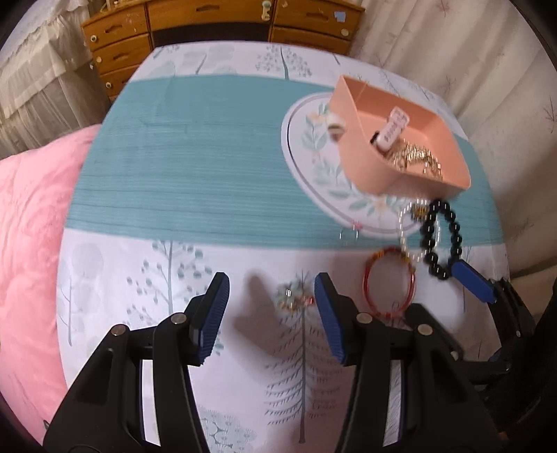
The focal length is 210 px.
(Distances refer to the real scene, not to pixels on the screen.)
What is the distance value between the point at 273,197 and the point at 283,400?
18.5 cm

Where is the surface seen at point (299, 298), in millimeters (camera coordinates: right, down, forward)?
(22, 64, 167)

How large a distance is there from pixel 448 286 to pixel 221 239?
0.878 ft

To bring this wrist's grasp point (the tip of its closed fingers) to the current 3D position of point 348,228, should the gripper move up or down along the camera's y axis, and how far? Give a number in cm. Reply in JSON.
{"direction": "up", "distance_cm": 2.7}

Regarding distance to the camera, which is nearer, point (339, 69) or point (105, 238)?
point (105, 238)

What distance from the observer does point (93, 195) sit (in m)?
0.17

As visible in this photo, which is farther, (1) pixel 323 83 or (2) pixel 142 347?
(1) pixel 323 83

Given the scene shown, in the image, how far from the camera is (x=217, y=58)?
0.28 m

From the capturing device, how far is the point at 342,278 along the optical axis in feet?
0.58

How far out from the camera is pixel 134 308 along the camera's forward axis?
14.3cm

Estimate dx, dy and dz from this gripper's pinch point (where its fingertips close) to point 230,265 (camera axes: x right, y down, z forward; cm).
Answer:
(-3.5, 0.2, 3.9)

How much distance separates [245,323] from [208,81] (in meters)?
0.30

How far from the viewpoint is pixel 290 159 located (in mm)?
214

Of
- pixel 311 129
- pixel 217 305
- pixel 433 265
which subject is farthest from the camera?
pixel 311 129

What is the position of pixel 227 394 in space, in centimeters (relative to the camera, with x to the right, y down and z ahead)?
(-3.8, 14.3, 13.0)

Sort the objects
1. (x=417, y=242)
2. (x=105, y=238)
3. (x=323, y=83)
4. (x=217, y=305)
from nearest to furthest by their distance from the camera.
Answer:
(x=217, y=305) → (x=105, y=238) → (x=417, y=242) → (x=323, y=83)

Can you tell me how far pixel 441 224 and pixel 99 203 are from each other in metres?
0.40

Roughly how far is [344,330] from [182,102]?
11.31 inches

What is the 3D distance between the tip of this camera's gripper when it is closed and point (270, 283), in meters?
0.04

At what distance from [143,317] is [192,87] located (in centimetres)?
28.2

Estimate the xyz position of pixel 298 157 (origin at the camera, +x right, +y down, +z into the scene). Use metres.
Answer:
(0.027, -0.065, 0.217)

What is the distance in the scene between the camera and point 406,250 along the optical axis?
19.5cm

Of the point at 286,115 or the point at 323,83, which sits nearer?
the point at 286,115

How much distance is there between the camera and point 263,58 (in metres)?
0.29

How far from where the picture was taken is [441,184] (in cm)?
18.2

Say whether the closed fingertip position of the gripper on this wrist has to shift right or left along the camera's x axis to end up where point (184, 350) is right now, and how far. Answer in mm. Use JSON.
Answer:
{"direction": "left", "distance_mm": 33}

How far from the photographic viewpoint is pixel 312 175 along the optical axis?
0.21 m
